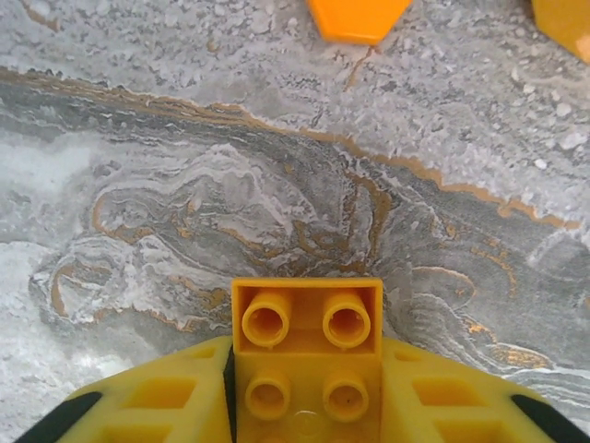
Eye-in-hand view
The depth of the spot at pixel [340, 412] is 8 cm.
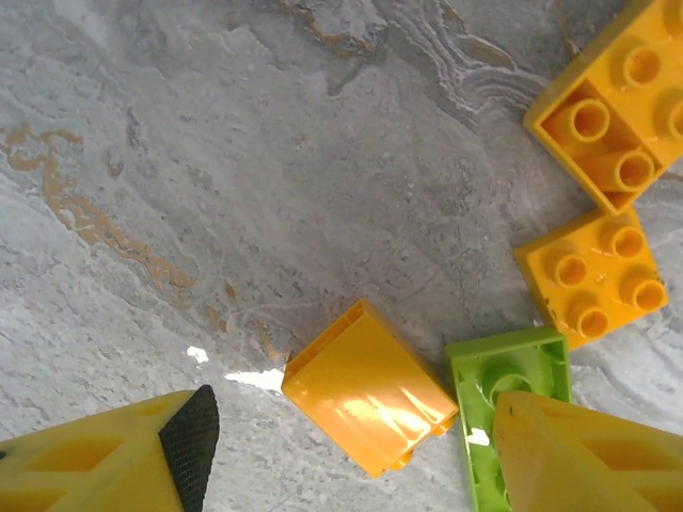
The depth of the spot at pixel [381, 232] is 12 cm.
